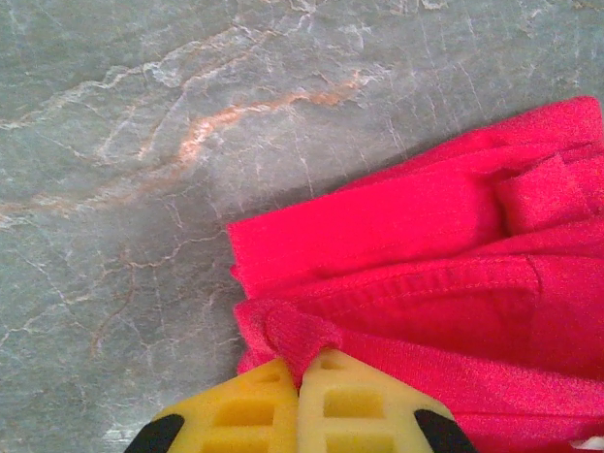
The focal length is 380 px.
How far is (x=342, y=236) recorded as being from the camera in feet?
0.491

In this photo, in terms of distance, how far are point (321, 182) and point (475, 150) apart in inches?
2.74

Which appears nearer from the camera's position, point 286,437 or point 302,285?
point 286,437

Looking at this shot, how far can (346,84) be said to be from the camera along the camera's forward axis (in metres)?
0.165

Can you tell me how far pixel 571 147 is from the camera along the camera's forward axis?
0.184 meters

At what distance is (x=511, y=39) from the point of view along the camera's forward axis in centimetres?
19.0

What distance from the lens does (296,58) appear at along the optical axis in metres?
0.157

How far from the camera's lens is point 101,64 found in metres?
0.135

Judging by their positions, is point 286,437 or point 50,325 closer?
point 286,437

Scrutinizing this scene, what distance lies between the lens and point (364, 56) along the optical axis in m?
0.166

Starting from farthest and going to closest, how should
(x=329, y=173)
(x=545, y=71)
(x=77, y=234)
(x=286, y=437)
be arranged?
(x=545, y=71), (x=329, y=173), (x=77, y=234), (x=286, y=437)

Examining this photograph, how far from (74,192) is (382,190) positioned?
11.7cm

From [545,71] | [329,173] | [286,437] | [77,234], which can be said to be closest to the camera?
[286,437]

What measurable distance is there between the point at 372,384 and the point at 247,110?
116mm

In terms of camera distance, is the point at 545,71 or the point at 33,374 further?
the point at 545,71

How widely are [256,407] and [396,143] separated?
13.7cm

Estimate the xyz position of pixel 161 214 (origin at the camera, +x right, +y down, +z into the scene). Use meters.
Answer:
(-0.055, -0.005, 0.147)

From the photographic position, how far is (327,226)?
149mm

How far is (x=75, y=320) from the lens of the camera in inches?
5.54

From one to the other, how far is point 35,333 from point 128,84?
9.8cm

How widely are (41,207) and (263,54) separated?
10.1 cm

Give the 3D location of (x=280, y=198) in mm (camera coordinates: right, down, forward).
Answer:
(-9, -12, 161)

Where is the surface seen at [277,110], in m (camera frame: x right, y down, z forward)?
(-0.010, -0.048, 0.157)
